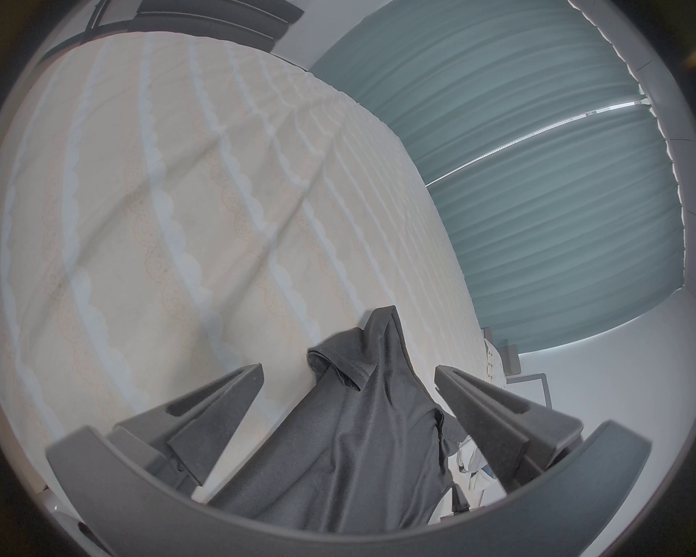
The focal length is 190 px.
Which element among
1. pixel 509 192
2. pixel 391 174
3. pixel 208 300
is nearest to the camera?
pixel 208 300

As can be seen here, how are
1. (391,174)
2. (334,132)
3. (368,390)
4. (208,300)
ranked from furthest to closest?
(391,174), (334,132), (368,390), (208,300)

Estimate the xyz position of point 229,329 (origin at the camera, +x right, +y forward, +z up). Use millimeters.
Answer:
(-85, 119, -37)

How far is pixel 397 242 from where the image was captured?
1.244ft

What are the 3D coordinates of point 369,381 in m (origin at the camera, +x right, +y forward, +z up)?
(0.026, 0.202, -0.120)

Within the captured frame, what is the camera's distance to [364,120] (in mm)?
536

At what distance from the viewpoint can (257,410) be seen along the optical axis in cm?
11.4

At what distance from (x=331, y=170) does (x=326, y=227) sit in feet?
0.387

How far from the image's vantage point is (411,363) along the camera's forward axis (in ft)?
0.945

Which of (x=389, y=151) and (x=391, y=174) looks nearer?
(x=391, y=174)

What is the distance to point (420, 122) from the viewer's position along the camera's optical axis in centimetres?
106.7

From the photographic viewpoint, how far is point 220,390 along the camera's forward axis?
0.201 feet

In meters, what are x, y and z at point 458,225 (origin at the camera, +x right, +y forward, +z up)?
(0.825, 1.246, 0.389)

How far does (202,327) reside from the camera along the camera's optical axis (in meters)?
0.105

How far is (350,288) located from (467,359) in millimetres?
661

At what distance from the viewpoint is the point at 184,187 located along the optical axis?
113 millimetres

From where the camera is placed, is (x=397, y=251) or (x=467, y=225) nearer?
(x=397, y=251)

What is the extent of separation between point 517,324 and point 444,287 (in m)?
1.373

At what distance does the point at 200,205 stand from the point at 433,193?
1.473 metres

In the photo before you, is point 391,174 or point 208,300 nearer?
point 208,300

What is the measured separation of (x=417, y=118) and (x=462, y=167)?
490 millimetres

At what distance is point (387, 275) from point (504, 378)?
59.09 inches

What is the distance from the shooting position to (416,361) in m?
0.301
